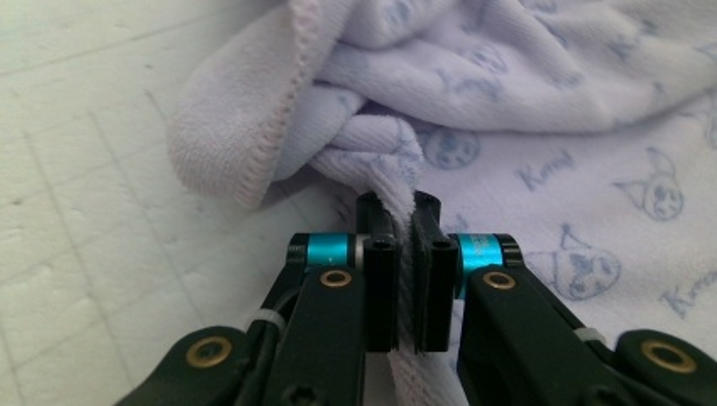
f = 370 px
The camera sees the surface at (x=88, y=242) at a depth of 10.5 centimeters.
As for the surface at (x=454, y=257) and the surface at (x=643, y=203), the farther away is the surface at (x=643, y=203).
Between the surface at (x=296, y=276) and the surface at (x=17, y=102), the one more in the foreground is the surface at (x=296, y=276).
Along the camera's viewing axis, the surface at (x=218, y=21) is 16.2 centimeters out.
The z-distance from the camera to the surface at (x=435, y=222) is 8.6 centimeters.
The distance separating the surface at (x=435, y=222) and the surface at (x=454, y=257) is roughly 1.3 centimeters.
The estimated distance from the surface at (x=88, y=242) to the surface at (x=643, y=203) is 17.3 centimeters.
